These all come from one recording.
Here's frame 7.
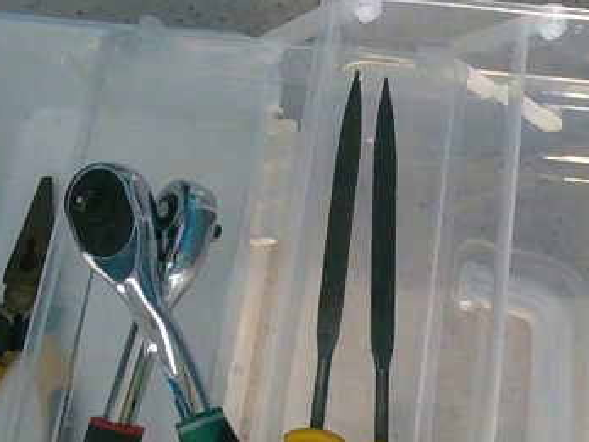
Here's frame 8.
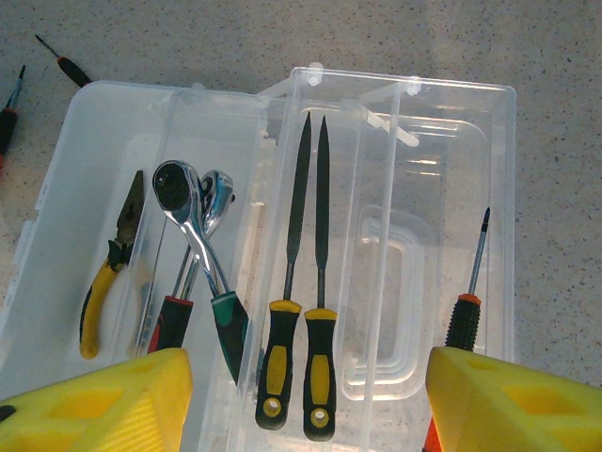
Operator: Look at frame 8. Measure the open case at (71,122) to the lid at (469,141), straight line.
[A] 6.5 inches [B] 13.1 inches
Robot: B
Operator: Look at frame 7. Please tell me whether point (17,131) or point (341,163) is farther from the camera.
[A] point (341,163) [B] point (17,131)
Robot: B
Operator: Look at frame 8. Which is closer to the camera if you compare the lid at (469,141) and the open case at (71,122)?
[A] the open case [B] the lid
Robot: A
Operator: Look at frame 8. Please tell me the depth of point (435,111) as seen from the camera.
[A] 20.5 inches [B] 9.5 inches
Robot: B
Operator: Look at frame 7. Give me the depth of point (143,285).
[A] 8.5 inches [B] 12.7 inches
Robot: A
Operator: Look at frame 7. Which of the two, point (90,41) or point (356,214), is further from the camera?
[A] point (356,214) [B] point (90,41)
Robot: B
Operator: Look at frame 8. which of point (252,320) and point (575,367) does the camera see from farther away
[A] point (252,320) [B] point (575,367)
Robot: B
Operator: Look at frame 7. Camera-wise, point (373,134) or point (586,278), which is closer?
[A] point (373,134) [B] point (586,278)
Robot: A
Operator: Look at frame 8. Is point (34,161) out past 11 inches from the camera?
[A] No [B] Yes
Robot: B
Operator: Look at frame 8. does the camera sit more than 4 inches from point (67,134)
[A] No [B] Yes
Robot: B
